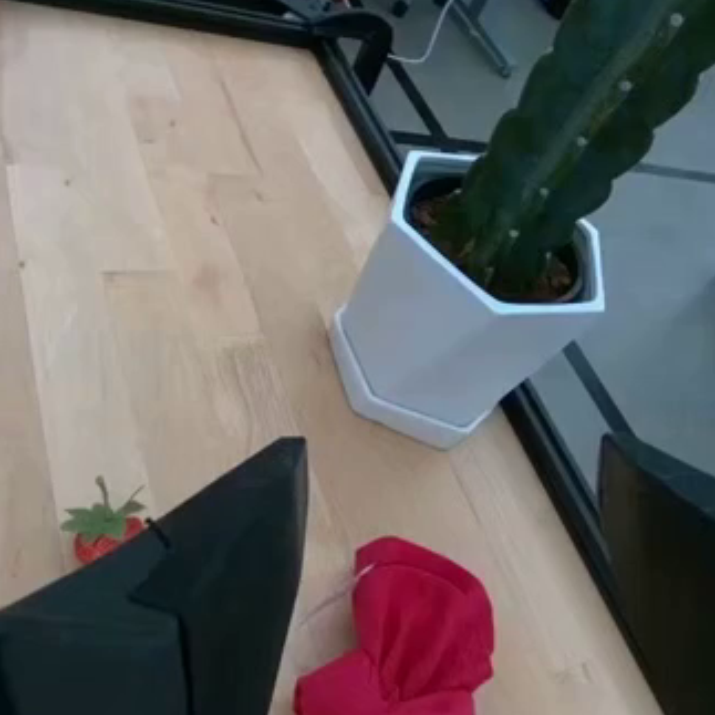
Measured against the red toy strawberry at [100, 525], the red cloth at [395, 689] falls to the right in the image.
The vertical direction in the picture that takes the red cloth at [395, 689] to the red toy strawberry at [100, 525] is up.
